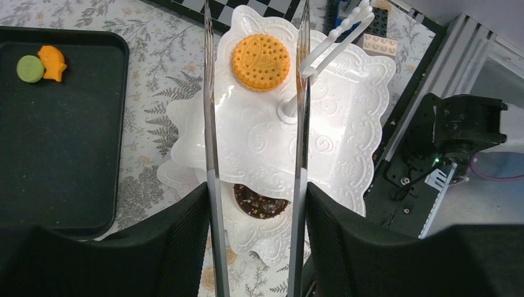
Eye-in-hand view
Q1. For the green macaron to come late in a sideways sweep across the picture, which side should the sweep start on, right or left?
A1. right

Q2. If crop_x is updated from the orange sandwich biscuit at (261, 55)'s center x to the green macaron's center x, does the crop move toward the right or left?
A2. left

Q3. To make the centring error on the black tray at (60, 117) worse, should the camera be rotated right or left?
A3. right

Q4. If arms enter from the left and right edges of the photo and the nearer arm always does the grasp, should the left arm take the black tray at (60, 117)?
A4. yes

